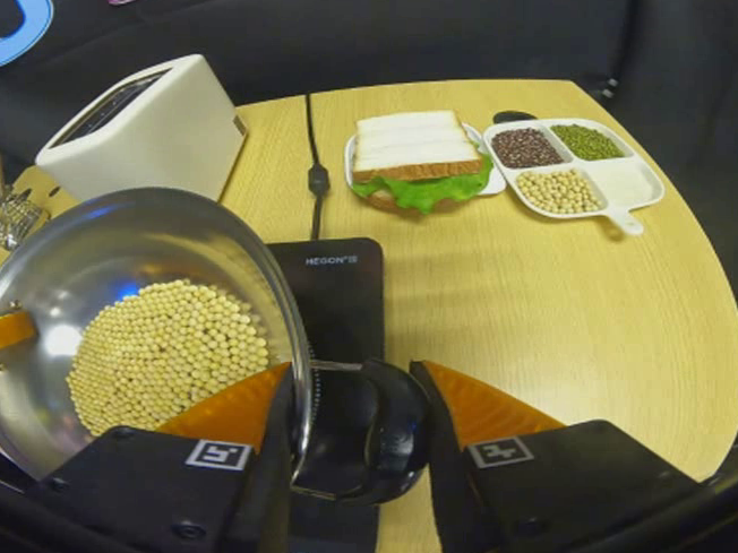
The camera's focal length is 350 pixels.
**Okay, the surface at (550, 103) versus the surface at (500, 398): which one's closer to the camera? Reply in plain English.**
The surface at (500, 398) is the nearer one.

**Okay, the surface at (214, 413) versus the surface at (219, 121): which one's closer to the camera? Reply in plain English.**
The surface at (214, 413) is the nearer one.

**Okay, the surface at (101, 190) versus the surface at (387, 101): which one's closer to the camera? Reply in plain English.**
The surface at (101, 190) is the nearer one.

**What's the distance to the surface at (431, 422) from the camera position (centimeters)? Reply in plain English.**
Somewhere near 10.2 centimeters.

